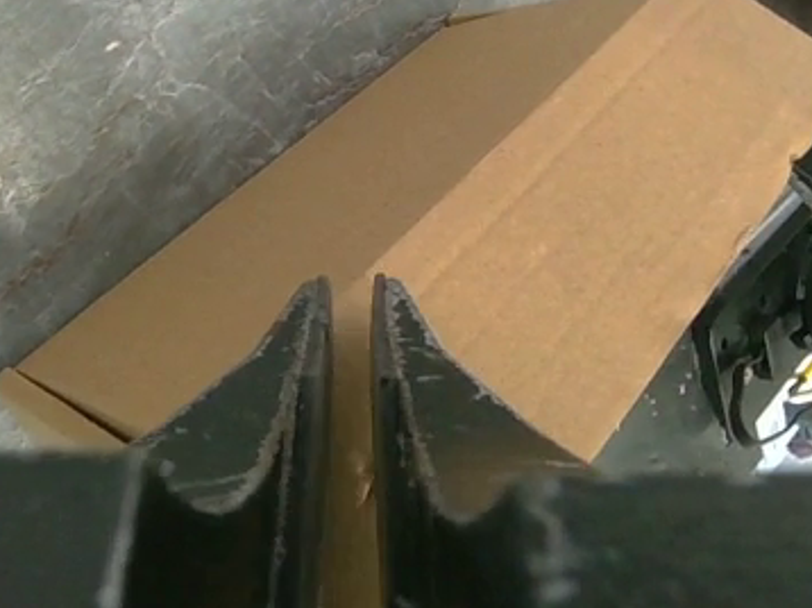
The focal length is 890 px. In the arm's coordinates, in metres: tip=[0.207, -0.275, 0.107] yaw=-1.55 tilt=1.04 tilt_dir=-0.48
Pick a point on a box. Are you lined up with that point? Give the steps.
Box: at (561, 169)
Spot straight below the gripper: (335, 302)
Error right in the picture ≈ 0.052 m
Error up in the picture ≈ 0.023 m
Picture right, in the arm's axes = (cos(yaw), sin(yaw)) = (cos(-1.55), sin(-1.55)) = (0.021, -1.000)
Picture up, in the arm's axes = (-sin(yaw), cos(yaw)) = (1.000, 0.021)
Move = error right × picture right + error up × picture up = 0.052 × (0.021, -1.000) + 0.023 × (1.000, 0.021) = (0.024, -0.052) m
Target = tip + move = (0.207, -0.275) + (0.024, -0.052) = (0.231, -0.327) m
Distance to move = √(0.024² + (-0.052)²) = 0.057 m
Lined up (within 0.02 m)? 0.057 ≥ 0.02, so no
